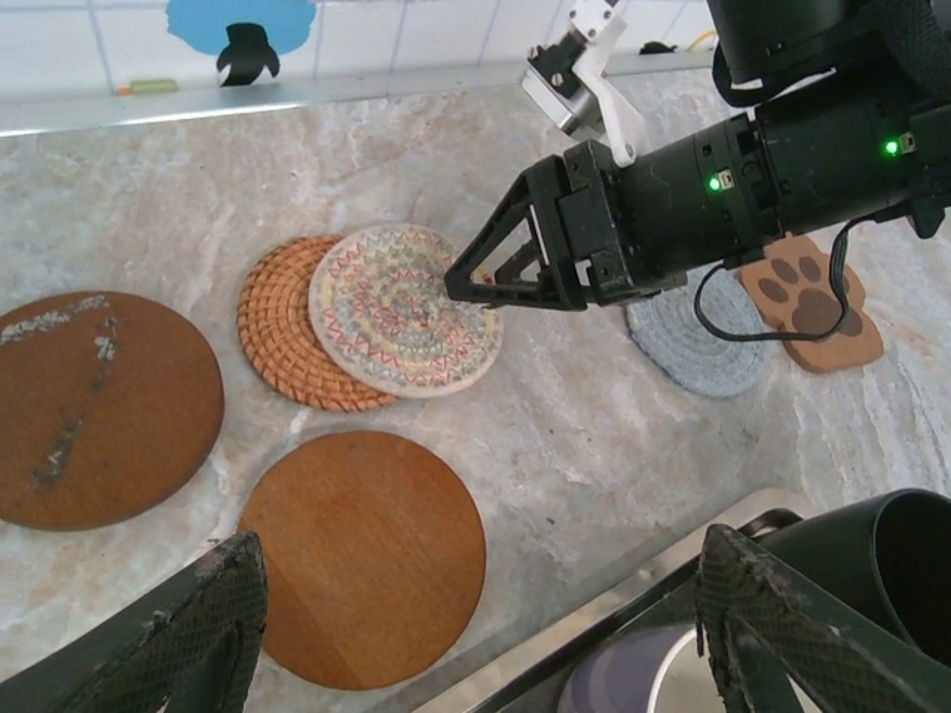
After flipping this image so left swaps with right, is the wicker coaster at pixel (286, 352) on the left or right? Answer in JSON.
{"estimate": "right"}
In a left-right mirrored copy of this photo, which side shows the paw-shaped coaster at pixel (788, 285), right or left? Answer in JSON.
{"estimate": "left"}
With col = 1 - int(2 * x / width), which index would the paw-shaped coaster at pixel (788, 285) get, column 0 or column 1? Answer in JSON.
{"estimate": "column 0"}
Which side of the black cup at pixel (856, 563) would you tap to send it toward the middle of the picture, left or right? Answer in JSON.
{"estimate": "right"}
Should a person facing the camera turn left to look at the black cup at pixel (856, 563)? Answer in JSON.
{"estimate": "yes"}
